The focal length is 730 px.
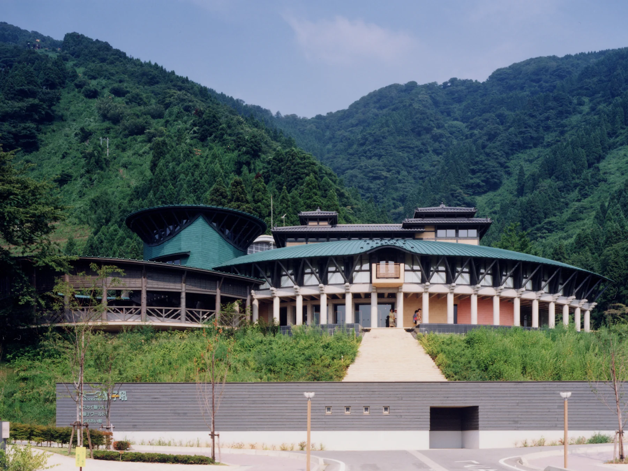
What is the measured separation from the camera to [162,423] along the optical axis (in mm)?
28875

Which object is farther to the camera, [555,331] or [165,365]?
[555,331]

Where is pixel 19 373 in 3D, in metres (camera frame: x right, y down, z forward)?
(-13.90, 6.51, 34.56)

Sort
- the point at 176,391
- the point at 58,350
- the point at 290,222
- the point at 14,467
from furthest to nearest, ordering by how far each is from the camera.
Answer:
1. the point at 290,222
2. the point at 58,350
3. the point at 176,391
4. the point at 14,467

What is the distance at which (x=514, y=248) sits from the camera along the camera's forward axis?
247 feet

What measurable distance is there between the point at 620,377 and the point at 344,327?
1425 centimetres

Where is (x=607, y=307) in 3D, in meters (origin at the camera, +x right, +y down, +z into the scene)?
(23.88, 5.87, 59.66)

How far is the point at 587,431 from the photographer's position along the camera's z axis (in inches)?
1137

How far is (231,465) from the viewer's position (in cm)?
2327

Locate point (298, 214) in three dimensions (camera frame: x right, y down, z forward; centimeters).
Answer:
(-126, -175, 6084)

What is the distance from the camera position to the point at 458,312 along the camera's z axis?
4784 cm

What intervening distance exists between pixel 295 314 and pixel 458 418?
65.7 ft

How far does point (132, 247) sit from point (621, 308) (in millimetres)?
43755

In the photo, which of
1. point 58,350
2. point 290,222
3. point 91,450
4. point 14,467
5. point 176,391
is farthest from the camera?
point 290,222

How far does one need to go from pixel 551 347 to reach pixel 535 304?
1231cm

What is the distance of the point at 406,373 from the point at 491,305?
689 inches

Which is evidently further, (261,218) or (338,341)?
(261,218)

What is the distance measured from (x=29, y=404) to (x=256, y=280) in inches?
665

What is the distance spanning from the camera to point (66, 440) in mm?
25734

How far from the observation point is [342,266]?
151ft

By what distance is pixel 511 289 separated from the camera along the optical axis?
1850 inches

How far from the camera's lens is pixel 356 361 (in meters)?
34.2

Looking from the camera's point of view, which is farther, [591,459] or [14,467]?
[591,459]
